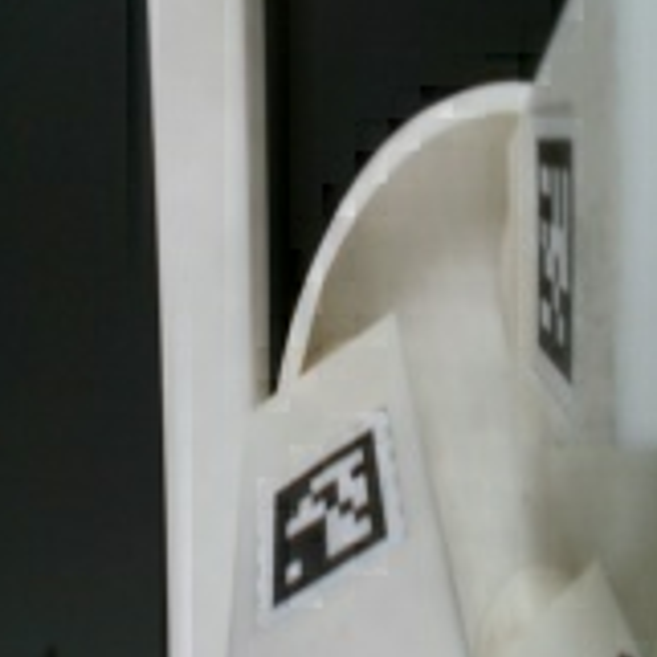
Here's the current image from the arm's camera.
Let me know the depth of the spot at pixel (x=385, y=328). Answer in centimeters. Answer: Around 13.7 centimeters.
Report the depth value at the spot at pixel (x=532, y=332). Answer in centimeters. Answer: Maybe 12.4 centimeters.
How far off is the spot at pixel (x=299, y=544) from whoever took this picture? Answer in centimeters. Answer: Looks like 10.9 centimeters.
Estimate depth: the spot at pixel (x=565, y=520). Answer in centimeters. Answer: I'd say 16.1 centimeters.
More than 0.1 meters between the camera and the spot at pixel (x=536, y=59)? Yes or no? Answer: yes
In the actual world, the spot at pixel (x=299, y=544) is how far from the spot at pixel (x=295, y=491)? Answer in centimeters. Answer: roughly 1.1 centimeters
